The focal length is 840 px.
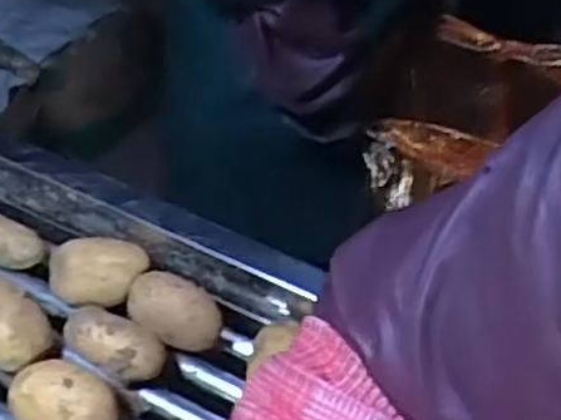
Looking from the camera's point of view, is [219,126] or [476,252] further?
[219,126]

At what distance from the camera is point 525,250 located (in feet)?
0.855

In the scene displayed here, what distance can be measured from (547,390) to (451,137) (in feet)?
2.082

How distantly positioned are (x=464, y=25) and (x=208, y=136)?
0.359m

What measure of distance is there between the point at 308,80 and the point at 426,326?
0.512m

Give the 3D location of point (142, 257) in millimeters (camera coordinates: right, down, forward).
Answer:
(-97, 33, 591)

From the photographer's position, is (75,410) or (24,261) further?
(24,261)

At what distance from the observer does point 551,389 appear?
27.6 cm

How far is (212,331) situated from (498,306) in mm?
318

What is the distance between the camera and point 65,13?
64.59 inches

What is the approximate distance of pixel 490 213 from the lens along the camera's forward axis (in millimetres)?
285

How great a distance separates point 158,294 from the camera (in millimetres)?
560

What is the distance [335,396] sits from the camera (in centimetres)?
33.4

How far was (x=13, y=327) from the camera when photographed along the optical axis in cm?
54.7

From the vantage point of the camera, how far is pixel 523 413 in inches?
11.41

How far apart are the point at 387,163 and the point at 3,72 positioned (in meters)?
0.985

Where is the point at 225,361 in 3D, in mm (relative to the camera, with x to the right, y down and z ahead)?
(-38, 105, 585)

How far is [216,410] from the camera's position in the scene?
56.4 centimetres

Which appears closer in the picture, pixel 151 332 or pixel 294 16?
pixel 151 332

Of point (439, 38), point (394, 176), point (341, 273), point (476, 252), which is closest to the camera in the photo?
point (476, 252)

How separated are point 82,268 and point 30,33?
1.186 metres

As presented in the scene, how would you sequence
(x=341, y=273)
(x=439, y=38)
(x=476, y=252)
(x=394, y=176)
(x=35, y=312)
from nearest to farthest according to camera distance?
(x=476, y=252), (x=341, y=273), (x=35, y=312), (x=394, y=176), (x=439, y=38)

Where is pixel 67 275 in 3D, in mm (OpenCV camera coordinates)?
(-146, 45, 581)
